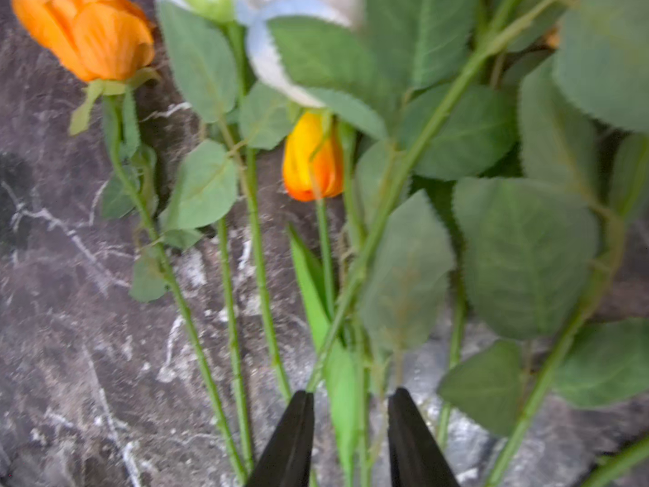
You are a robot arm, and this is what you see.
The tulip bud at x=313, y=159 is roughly 2.9 centimeters across.
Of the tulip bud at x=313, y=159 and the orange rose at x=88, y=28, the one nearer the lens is the tulip bud.
